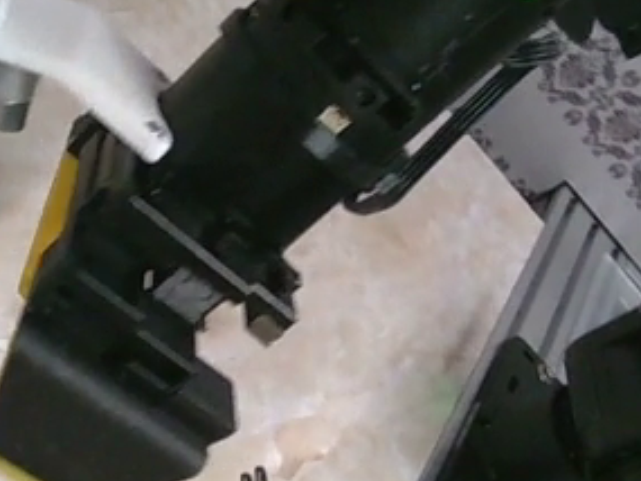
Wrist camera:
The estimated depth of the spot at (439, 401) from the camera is 55.8 centimetres.
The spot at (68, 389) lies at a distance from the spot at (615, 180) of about 66.0 centimetres.
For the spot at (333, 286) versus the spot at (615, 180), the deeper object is the spot at (615, 180).
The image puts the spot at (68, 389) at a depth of 20.2 centimetres.
